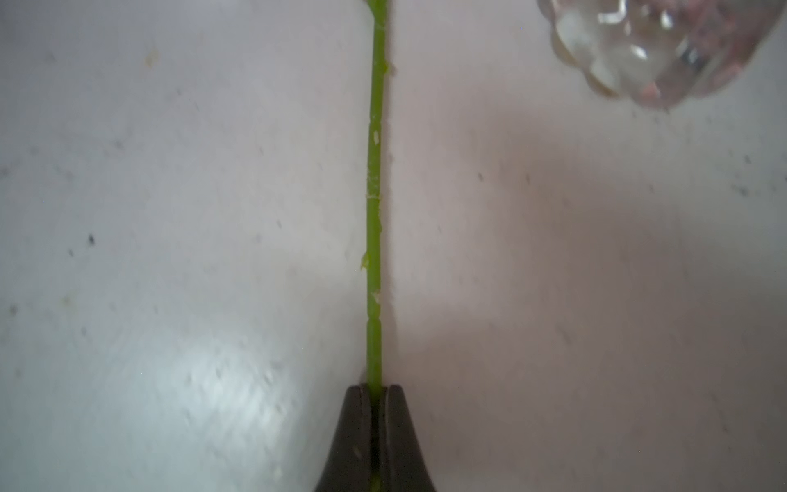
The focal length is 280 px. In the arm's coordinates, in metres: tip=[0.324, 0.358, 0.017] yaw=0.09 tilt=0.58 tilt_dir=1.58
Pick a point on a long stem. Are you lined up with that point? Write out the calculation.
Long stem: pixel (373, 364)
Spot straight below the gripper: (381, 402)
Error right in the image ~ -0.003 m
Error up in the image ~ 0.011 m
Image right, in the arm's axes = (cos(yaw), sin(yaw)) = (cos(0.09), sin(0.09)) = (0.996, 0.090)
Image up, in the arm's axes = (-sin(yaw), cos(yaw)) = (-0.090, 0.996)
Move = error right * image right + error up * image up = -0.003 * (0.996, 0.090) + 0.011 * (-0.090, 0.996) = (-0.004, 0.011) m
Goal = tip + move = (0.324, 0.358) + (-0.004, 0.011) = (0.320, 0.369) m
Length of the move = sqrt((-0.004)**2 + 0.011**2) = 0.012 m
Lined up (within 0.02 m)? 0.012 < 0.02, so yes
